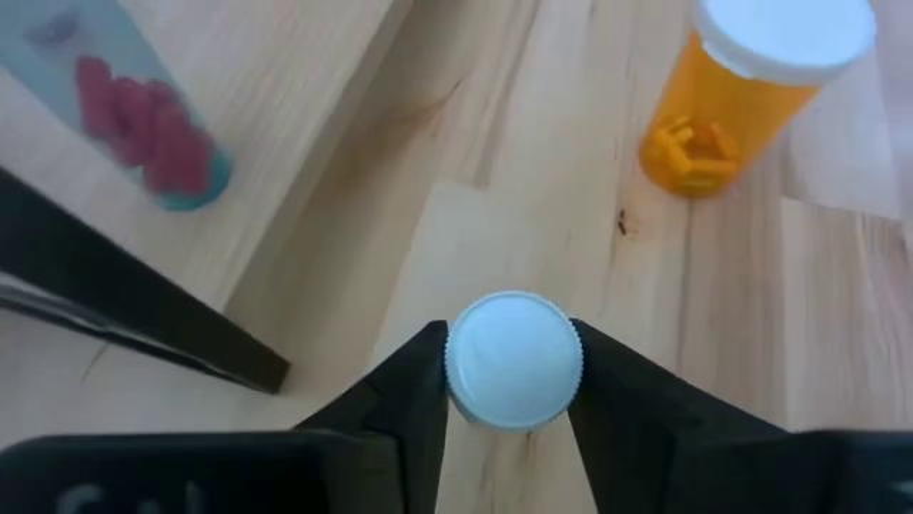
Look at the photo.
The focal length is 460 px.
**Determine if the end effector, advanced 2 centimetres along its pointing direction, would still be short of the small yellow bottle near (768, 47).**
yes

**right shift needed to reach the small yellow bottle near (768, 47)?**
yes

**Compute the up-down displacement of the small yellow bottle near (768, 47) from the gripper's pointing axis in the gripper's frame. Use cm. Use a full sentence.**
Looking through the wrist camera, the vertical separation between the gripper's forward line and the small yellow bottle near (768, 47) is 6.7 centimetres up.

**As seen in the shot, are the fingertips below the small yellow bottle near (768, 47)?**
Yes.

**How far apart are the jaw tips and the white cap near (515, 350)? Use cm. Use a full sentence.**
From the fingertips, the distance to the white cap near (515, 350) comes to 2.2 centimetres.

